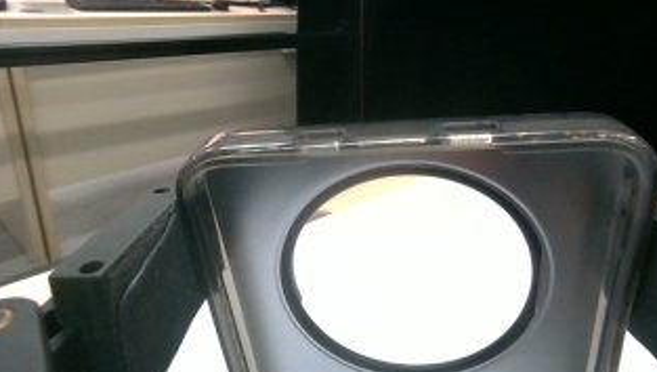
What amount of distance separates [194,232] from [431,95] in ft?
5.002

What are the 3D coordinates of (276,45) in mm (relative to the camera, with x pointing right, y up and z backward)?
(-151, 412, -1327)

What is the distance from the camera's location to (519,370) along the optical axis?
0.087 m

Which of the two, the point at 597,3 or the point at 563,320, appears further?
the point at 597,3

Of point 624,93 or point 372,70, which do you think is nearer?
point 624,93

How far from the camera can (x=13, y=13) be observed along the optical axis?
121.9 cm

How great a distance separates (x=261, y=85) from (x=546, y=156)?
1.839 metres

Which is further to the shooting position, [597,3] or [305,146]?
[597,3]

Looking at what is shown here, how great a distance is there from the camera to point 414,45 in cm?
153.2

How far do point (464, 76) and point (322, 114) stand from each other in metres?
0.487

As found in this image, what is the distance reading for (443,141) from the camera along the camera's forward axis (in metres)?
0.073

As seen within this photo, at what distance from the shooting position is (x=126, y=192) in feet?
5.577

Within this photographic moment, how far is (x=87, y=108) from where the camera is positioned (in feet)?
4.632

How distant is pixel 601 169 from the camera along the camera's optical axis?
0.231 ft

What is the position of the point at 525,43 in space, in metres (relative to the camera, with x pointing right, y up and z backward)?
(0.563, 0.407, -1.245)

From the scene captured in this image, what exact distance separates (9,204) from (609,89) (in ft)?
5.638

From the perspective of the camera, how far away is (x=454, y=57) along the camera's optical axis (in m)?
1.426

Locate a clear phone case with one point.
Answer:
(414, 263)
